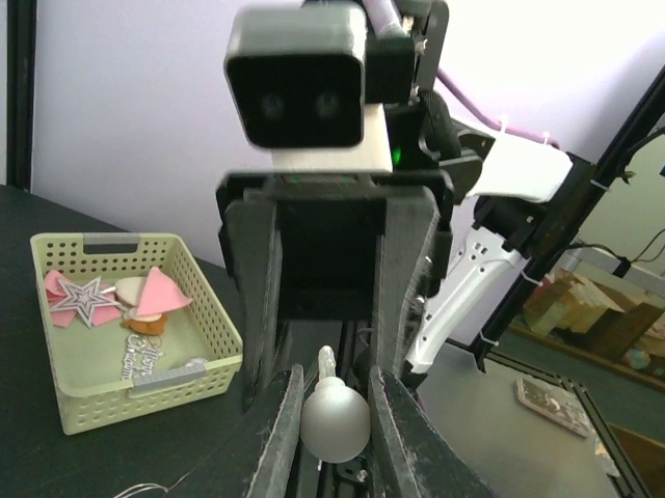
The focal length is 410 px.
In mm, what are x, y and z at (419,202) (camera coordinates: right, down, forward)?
(32, -18, 151)

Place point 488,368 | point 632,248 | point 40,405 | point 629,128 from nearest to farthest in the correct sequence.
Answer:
point 40,405
point 629,128
point 632,248
point 488,368

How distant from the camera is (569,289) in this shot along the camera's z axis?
2587mm

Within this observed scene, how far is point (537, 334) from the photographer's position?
2.702m

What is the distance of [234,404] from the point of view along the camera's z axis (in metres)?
0.551

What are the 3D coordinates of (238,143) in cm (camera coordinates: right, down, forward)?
(-17.8, -20.2, 76.0)

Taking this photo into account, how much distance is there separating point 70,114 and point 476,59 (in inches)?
29.36

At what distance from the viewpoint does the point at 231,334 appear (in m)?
0.557

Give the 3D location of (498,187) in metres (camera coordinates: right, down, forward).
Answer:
(0.148, -0.058, 0.364)

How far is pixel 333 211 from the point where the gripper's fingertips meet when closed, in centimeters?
8.1

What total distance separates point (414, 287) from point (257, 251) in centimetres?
5.5

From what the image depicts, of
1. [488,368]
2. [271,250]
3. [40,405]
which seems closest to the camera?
[271,250]

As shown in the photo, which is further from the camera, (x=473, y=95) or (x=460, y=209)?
(x=460, y=209)

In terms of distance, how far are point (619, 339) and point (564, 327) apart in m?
0.395

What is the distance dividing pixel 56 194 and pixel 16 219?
0.501 feet

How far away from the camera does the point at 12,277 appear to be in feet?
1.951

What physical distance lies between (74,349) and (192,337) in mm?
154

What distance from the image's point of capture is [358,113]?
0.134 meters

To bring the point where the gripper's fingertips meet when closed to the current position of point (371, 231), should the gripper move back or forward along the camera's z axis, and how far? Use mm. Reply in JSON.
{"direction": "forward", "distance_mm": 72}

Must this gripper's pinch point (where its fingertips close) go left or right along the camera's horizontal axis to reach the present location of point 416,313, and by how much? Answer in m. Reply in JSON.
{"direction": "right", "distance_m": 0.034}

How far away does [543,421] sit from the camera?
76.6cm

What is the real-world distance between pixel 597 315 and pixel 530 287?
7.557 feet

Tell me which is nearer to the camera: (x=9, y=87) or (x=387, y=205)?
(x=387, y=205)

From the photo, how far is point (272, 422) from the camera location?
66 millimetres

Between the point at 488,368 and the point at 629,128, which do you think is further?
the point at 488,368

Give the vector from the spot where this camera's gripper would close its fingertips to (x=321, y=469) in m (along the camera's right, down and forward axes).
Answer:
(-0.016, 0.247, 0.422)

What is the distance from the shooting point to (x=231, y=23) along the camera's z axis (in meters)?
0.676
